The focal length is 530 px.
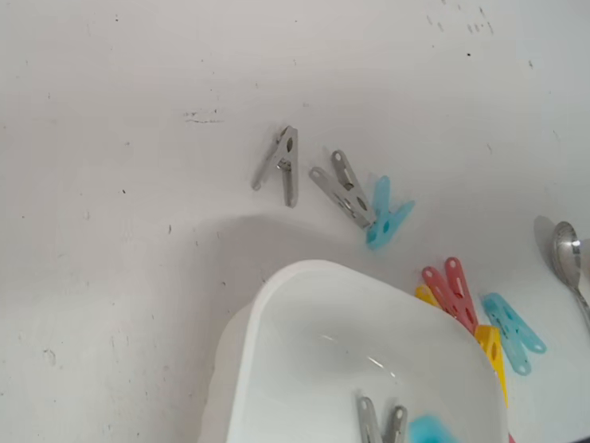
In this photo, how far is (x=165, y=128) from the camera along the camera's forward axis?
0.357 m

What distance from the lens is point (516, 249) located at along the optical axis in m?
0.514

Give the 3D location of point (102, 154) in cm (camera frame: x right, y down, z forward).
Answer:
(-12.2, -3.9, 32.4)

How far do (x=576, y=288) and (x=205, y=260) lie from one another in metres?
0.337

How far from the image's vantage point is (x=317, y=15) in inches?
18.88

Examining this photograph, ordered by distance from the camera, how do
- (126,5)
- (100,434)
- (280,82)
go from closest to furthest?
(100,434) < (126,5) < (280,82)

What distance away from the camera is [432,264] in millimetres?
456

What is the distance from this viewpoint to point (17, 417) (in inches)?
10.14

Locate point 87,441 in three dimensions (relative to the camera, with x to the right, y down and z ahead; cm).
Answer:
(-10.9, 10.9, 27.5)

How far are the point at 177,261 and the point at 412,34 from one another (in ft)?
1.094

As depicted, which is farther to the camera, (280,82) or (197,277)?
(280,82)

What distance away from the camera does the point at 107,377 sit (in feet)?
0.951

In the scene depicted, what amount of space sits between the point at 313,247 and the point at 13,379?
0.711 feet

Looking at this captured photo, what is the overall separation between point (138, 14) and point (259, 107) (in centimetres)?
11.2

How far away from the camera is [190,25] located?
1.304 ft

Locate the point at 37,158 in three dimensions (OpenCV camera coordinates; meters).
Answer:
(-0.156, -0.035, 0.299)

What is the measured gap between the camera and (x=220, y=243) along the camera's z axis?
1.168ft

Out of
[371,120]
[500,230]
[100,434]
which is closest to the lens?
[100,434]

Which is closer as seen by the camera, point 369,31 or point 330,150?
point 330,150

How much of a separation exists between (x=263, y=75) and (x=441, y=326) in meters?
0.204

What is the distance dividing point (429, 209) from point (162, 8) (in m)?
0.258

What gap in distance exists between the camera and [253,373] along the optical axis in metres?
0.341

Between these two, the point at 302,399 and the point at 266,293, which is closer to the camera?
the point at 266,293
